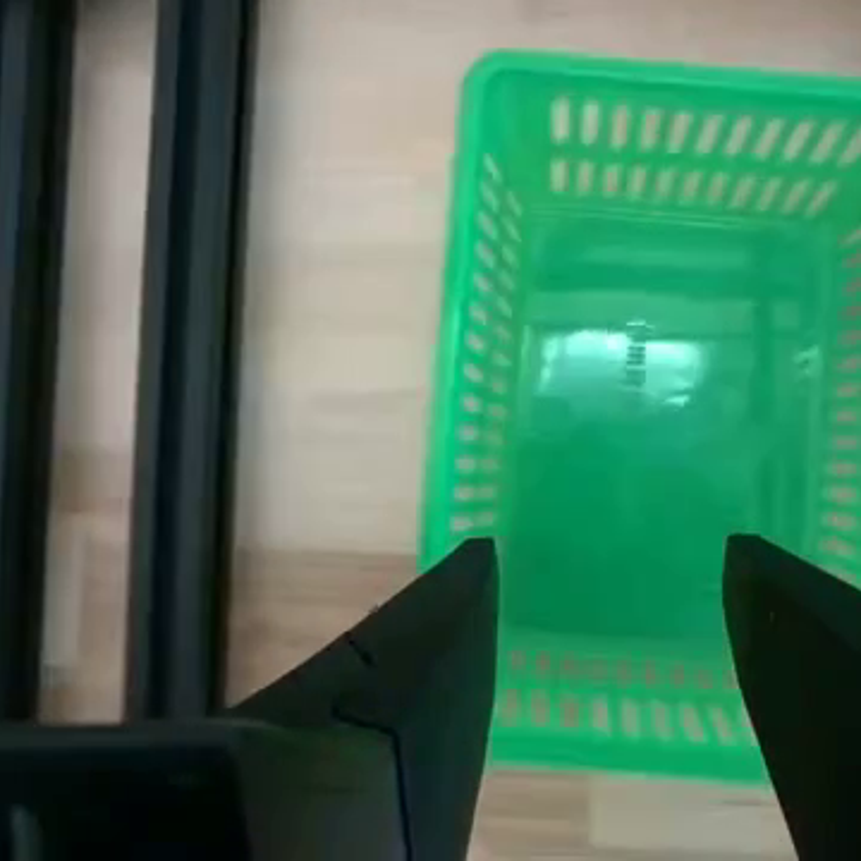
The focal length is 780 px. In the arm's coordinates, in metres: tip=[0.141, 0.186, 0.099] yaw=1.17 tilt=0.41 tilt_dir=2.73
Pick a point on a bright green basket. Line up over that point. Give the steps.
Bright green basket: at (697, 359)
Going straight down, the gripper lands at: (573, 528)
Error right in the image: about 0.036 m
Error up in the image: about 0.049 m
Image right, in the arm's axes = (cos(yaw), sin(yaw)) = (cos(1.17), sin(1.17)) = (0.390, 0.921)
Image up, in the arm's axes = (-sin(yaw), cos(yaw)) = (-0.921, 0.390)
Move = error right * image right + error up * image up = 0.036 * (0.390, 0.921) + 0.049 * (-0.921, 0.390) = (-0.031, 0.052) m
Target = tip + move = (0.141, 0.186) + (-0.031, 0.052) = (0.110, 0.238) m
Length of the move = sqrt((-0.031)^2 + 0.052^2) = 0.061 m
Already lined up (within 0.02 m)? 0.061 >= 0.02, so no
